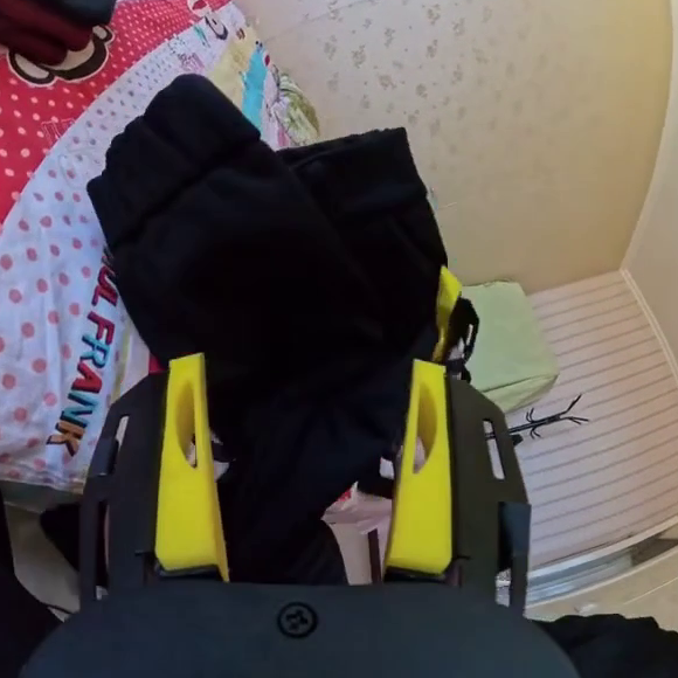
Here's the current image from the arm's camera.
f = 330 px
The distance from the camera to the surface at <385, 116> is 4 feet.
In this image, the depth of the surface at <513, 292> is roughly 7 feet.
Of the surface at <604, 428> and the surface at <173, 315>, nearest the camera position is the surface at <173, 315>.
